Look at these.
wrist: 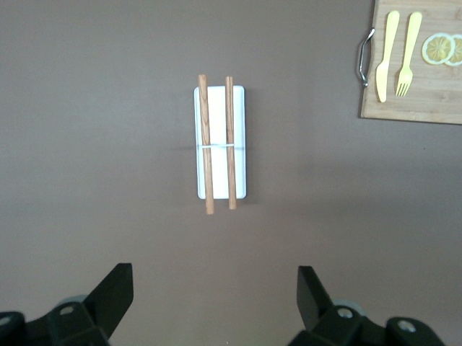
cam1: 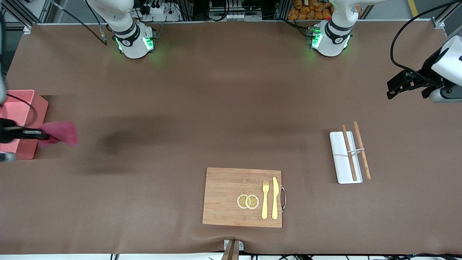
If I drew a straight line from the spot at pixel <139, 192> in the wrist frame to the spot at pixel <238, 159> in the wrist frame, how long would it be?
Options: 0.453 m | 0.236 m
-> 0.236 m
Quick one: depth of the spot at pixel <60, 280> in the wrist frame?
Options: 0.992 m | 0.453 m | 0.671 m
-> 0.671 m
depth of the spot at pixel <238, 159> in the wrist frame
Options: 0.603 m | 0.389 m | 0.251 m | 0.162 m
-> 0.603 m
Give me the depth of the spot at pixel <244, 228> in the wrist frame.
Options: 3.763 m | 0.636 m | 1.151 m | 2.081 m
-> 0.636 m
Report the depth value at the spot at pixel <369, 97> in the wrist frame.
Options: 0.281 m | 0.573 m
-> 0.573 m
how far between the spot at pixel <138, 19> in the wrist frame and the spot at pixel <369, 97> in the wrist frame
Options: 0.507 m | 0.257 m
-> 0.507 m
